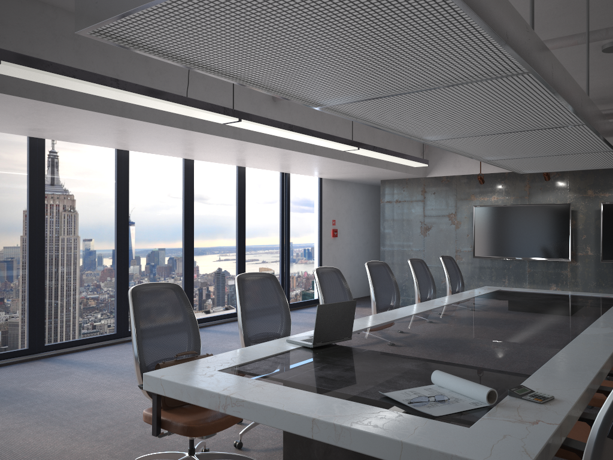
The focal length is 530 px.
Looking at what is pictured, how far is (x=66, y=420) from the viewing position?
4.17m

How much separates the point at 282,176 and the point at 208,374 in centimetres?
731

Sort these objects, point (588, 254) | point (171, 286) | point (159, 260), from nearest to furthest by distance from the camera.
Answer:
1. point (171, 286)
2. point (159, 260)
3. point (588, 254)

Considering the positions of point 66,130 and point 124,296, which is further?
point 124,296

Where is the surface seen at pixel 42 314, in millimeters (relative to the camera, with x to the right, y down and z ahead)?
(-3116, 999, 6258)

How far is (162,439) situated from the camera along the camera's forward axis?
3.79 m

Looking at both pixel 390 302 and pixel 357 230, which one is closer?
pixel 390 302

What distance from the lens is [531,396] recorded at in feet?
7.69

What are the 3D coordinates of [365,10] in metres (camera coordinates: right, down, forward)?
(0.22, -0.82, 1.97)

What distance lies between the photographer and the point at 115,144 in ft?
21.1

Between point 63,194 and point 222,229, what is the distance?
271cm

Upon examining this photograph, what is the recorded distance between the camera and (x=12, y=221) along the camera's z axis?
600 centimetres

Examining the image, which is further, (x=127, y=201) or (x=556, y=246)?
(x=556, y=246)

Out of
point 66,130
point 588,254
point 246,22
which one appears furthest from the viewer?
point 588,254

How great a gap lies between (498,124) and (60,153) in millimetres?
5057

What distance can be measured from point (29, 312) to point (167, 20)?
17.0 feet

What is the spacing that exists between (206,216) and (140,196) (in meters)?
1.24

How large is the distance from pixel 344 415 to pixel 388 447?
0.27 metres

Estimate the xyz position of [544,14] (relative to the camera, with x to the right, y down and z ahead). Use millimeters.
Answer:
(2039, -1844, 4550)

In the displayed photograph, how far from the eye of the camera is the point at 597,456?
5.18ft

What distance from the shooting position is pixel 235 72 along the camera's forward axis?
9.04ft

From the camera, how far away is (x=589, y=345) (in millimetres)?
3469

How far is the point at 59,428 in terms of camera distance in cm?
401
